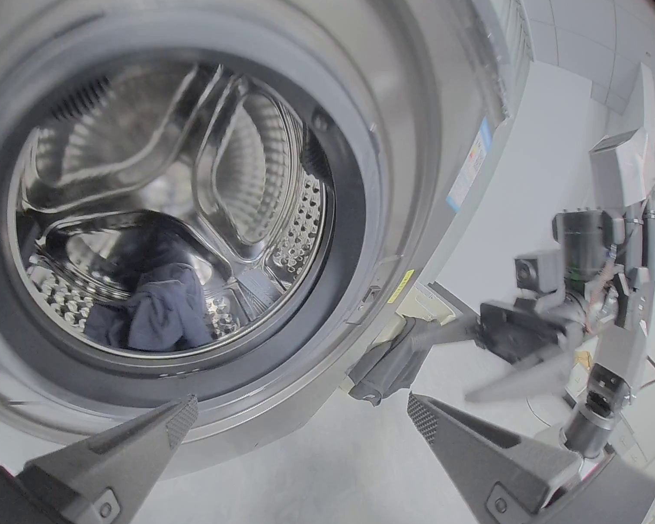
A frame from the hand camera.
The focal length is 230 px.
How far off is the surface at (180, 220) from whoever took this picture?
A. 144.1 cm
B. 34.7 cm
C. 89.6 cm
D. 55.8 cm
B
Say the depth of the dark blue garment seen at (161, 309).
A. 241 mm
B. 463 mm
A
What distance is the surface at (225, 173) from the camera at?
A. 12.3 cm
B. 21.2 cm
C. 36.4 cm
C
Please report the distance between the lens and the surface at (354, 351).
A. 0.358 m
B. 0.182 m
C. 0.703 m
A
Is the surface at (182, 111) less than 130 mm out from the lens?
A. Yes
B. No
B
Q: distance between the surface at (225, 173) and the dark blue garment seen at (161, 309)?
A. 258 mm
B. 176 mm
A
